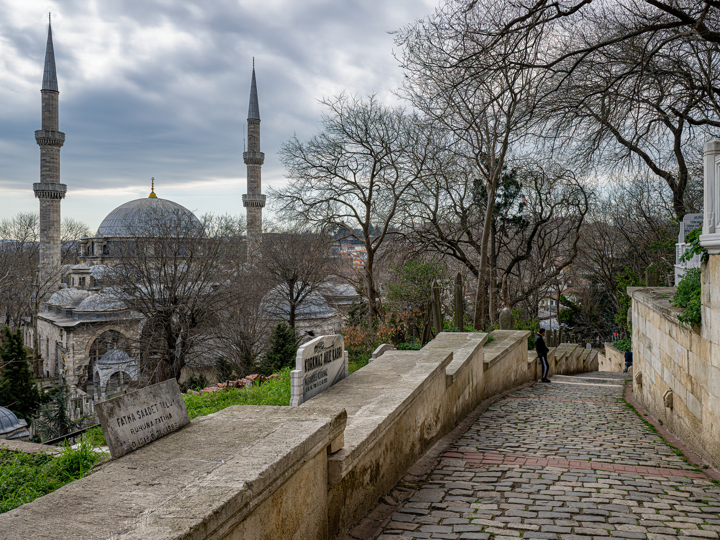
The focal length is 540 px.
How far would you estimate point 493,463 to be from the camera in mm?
5108

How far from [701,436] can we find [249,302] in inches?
1031

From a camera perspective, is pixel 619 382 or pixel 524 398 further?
pixel 619 382

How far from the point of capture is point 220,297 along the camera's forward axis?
25485mm

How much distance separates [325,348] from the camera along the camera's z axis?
467cm

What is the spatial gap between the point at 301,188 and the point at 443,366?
1373 cm

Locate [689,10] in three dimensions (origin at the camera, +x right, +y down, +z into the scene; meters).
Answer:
(5.97, -4.70, 9.87)

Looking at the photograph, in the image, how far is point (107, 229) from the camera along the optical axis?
64.9 m

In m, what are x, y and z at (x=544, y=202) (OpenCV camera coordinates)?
(7.75, -2.82, 22.80)

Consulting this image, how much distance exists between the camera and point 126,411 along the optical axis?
8.30 ft

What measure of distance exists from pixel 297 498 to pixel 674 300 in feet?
22.3

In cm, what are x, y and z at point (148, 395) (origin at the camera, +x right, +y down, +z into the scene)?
(-104, 62, 267)

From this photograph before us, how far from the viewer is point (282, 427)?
2802mm

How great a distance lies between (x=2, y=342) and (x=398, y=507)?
109ft

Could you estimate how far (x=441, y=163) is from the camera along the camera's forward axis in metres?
18.3

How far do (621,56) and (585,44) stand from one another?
2.46 ft

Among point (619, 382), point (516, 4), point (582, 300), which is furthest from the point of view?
point (582, 300)

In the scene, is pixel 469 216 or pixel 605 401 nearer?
pixel 605 401

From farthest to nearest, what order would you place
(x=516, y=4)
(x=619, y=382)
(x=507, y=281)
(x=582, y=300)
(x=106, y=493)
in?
(x=582, y=300)
(x=507, y=281)
(x=619, y=382)
(x=516, y=4)
(x=106, y=493)

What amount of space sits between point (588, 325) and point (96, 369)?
3386cm

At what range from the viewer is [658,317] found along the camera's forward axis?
8902mm

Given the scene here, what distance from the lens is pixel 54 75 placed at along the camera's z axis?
4650cm

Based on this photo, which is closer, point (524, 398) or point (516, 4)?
point (516, 4)
